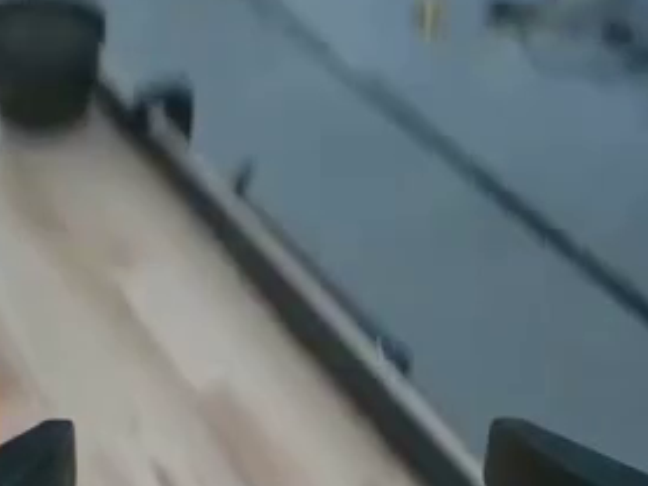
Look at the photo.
[INFO] the spot at pixel (476, 241) z distance from camera: 2.1 m
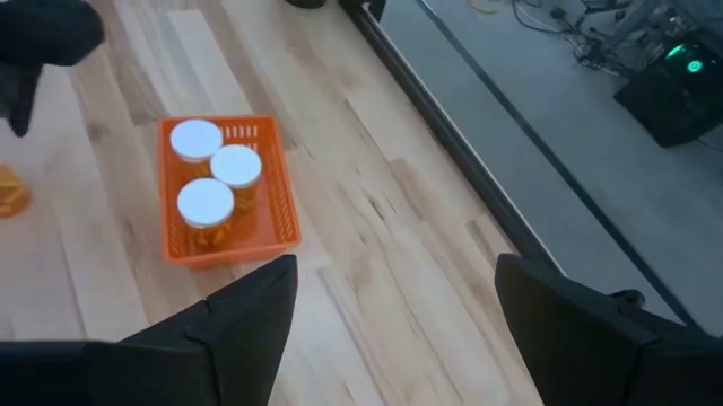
[INFO] the spot at pixel (299, 65) z distance from camera: 0.5 m
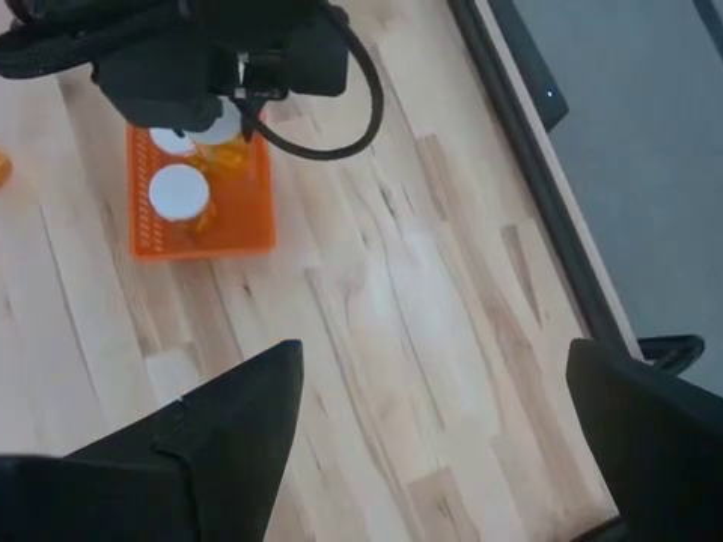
[INFO] the spot at pixel (33, 211) z distance from camera: 0.4 m
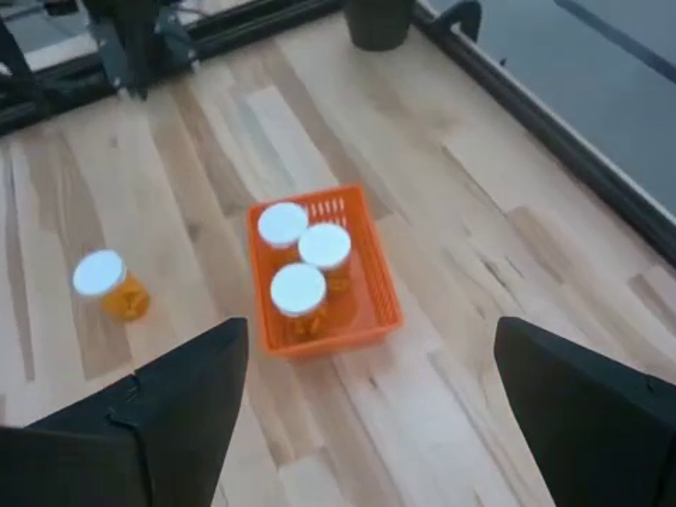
[INFO] the spot at pixel (399, 127) z distance from camera: 0.6 m
